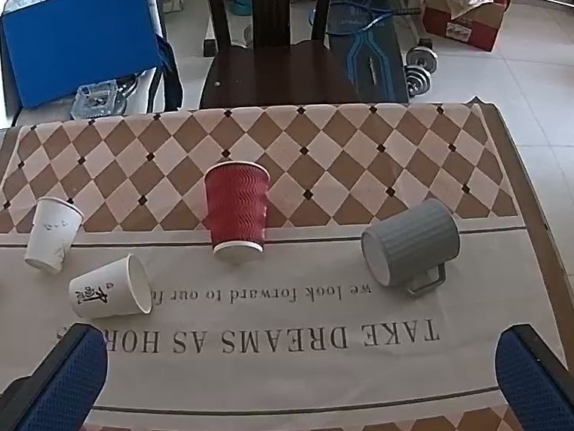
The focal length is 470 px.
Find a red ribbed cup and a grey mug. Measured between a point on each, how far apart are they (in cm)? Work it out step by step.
Red ribbed cup: pixel (237, 210), depth ~ 58.2 cm
Grey mug: pixel (410, 244), depth ~ 54.6 cm
Difference in the image plane ~ 21.5 cm
Depth difference = 58.2 - 54.6 = 3.6 cm
Total distance = sqrt(difference in the image plane**2 + depth difference**2) = sqrt(21.5**2 + 3.6**2) = 21.8 cm
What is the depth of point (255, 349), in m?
0.543
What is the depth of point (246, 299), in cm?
58.3
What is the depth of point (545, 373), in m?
0.086
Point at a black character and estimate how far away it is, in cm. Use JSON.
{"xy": [90, 294], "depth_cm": 51.7}
